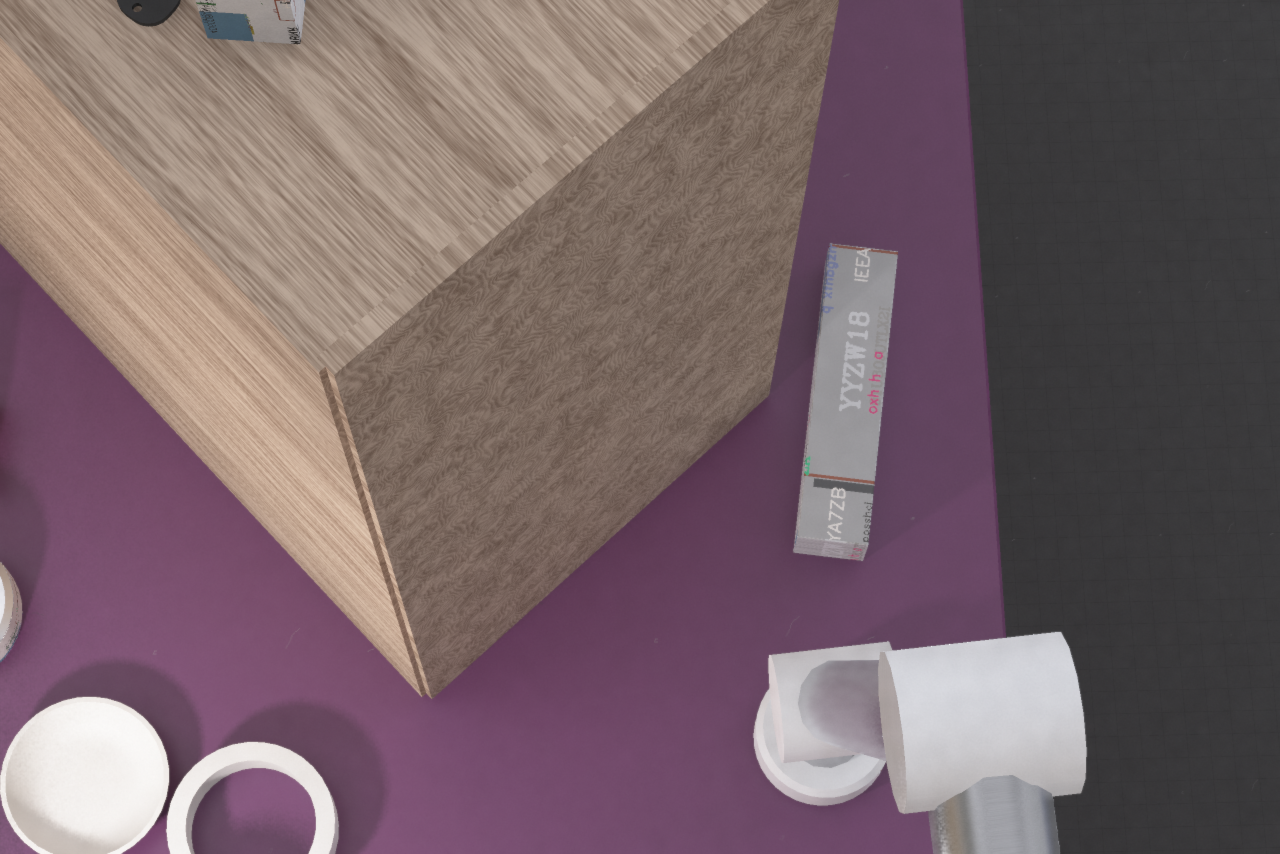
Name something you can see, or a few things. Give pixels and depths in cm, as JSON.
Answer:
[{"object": "bowl", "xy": [84, 778], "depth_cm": 163.2}]

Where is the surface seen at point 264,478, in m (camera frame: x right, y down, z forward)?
(-0.203, 0.028, 1.487)

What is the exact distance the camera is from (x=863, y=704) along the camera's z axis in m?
1.211

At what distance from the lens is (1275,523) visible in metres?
2.553

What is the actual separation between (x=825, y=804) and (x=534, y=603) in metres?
0.212

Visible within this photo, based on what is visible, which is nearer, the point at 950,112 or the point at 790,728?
the point at 790,728

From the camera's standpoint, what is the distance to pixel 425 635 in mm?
1513

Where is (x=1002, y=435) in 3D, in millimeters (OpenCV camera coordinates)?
(339, 8, 2576)

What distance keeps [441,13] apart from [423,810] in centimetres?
65.4

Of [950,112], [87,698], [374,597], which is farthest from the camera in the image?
[950,112]

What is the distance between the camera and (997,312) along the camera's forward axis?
2612 mm

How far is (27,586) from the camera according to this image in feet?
5.480

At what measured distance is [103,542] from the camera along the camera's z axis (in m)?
1.679

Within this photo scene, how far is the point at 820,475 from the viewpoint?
65.24 inches

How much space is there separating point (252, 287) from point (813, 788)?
64.1cm

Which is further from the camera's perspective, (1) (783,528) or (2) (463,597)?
(1) (783,528)

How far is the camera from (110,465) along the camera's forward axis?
169.4 cm

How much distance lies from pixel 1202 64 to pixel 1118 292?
25.5cm
